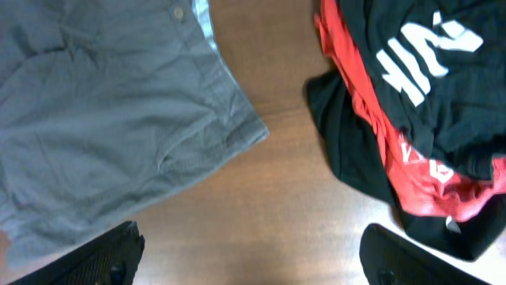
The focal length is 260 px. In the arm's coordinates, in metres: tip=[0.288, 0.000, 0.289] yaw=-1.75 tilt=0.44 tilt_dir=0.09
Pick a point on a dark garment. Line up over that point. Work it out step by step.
Dark garment: pixel (346, 133)
Going straight down, the gripper lands at: (276, 163)
Gap right in the picture ≈ 0.099 m
Gap up in the picture ≈ 0.045 m
Picture right, in the arm's axes = (cos(yaw), sin(yaw)) = (cos(-1.75), sin(-1.75)) = (-0.178, -0.984)
Picture up, in the arm's axes = (-sin(yaw), cos(yaw)) = (0.984, -0.178)
Move = gap right × picture right + gap up × picture up = 0.099 × (-0.178, -0.984) + 0.045 × (0.984, -0.178) = (0.027, -0.105) m
Target = tip + move = (0.288, 0.000) + (0.027, -0.105) = (0.315, -0.105) m
Length of the move = √(0.027² + (-0.105)²) = 0.108 m
Already lined up (within 0.02 m)? 0.108 ≥ 0.02, so no
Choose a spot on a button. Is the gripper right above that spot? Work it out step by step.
Button: pixel (178, 11)
Going straight down, the gripper lands at: (276, 163)
Gap right in the picture ≈ -0.156 m
Gap up in the picture ≈ 0.241 m
Picture right, in the arm's axes = (cos(yaw), sin(yaw)) = (cos(-1.75), sin(-1.75)) = (-0.178, -0.984)
Picture up, in the arm's axes = (-sin(yaw), cos(yaw)) = (0.984, -0.178)
Move = gap right × picture right + gap up × picture up = -0.156 × (-0.178, -0.984) + 0.241 × (0.984, -0.178) = (0.265, 0.111) m
Target = tip + move = (0.288, 0.000) + (0.265, 0.111) = (0.553, 0.111) m
Length of the move = √(0.265² + 0.111²) = 0.287 m
Lined up (within 0.02 m)? 0.287 ≥ 0.02, so no
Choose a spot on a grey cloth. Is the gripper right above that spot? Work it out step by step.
Grey cloth: pixel (129, 115)
Going straight down, the gripper lands at: (276, 163)
Gap right in the picture ≈ -0.241 m
Gap up in the picture ≈ 0.075 m
Picture right, in the arm's axes = (cos(yaw), sin(yaw)) = (cos(-1.75), sin(-1.75)) = (-0.178, -0.984)
Picture up, in the arm's axes = (-sin(yaw), cos(yaw)) = (0.984, -0.178)
Move = gap right × picture right + gap up × picture up = -0.241 × (-0.178, -0.984) + 0.075 × (0.984, -0.178) = (0.117, 0.224) m
Target = tip + move = (0.288, 0.000) + (0.117, 0.224) = (0.405, 0.224) m
Length of the move = √(0.117² + 0.224²) = 0.253 m
Lined up (within 0.02 m)? 0.253 ≥ 0.02, so no
